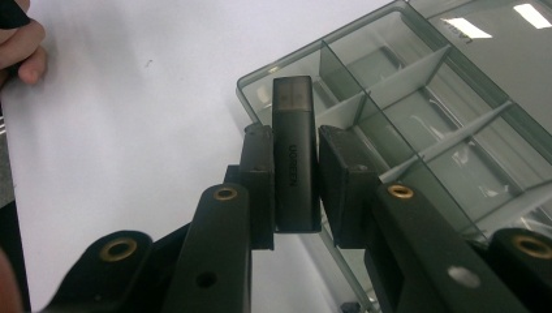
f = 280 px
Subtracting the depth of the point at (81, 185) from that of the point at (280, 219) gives -11.8 cm.
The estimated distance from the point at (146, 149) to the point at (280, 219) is 16.1 cm.
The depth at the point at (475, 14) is 22.8 cm.
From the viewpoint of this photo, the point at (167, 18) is 26.5 cm away.
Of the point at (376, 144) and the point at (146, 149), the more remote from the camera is the point at (146, 149).
